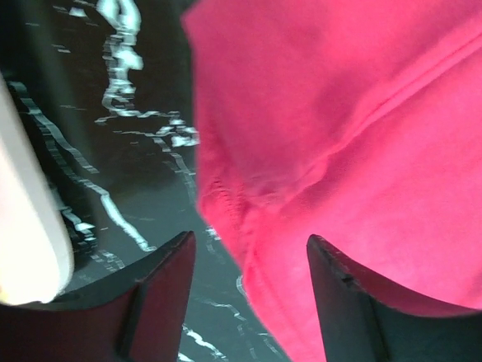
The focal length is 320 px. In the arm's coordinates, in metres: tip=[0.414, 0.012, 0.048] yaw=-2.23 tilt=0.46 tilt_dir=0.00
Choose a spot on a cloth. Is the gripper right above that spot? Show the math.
Cloth: at (357, 121)
Where the gripper would land: (267, 211)
Error right in the image ~ 0.039 m
Error up in the image ~ 0.053 m
Image right, in the arm's axes = (cos(yaw), sin(yaw)) = (cos(-2.23), sin(-2.23)) = (-0.612, -0.790)
Image up, in the arm's axes = (-sin(yaw), cos(yaw)) = (0.790, -0.612)
Move = error right * image right + error up * image up = 0.039 * (-0.612, -0.790) + 0.053 * (0.790, -0.612) = (0.018, -0.063) m
Target = tip + move = (0.414, 0.012) + (0.018, -0.063) = (0.432, -0.051) m
Distance to move = sqrt(0.018**2 + (-0.063)**2) = 0.066 m
Lined up (within 0.02 m)? 0.066 >= 0.02, so no
